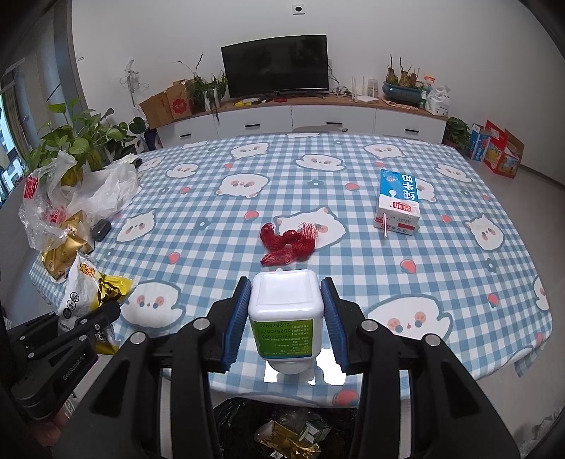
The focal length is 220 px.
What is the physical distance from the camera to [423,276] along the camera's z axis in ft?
0.813

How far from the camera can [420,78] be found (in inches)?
44.10

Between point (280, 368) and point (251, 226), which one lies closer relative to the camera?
point (280, 368)

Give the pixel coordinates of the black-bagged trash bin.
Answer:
(283,431)

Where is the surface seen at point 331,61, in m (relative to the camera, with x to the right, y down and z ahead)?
(0.308, -1.193, 1.183)

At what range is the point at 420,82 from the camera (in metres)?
1.115

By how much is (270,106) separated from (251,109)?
5.45 inches

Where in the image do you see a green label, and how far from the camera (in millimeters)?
(285, 339), 104 millimeters

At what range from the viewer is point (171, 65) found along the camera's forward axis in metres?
1.228

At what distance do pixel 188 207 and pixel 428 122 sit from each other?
161.3 cm

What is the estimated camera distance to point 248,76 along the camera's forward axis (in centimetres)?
125.9

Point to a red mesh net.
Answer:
[288, 244]

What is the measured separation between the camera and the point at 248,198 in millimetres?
387

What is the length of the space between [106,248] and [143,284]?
0.170m

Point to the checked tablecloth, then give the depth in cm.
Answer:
(353, 170), 43.0 cm

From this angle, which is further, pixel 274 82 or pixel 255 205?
pixel 274 82

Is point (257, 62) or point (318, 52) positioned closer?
point (318, 52)

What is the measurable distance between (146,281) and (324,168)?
0.394 metres

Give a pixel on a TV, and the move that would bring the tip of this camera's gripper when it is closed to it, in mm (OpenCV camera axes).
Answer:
(275, 71), offset (-86, -1141, 1093)

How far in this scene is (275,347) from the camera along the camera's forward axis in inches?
4.22

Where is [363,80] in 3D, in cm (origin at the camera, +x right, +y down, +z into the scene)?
(55.0, -109.5, 125.6)

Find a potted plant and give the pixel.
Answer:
(74, 145)

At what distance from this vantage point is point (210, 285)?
10.62 inches
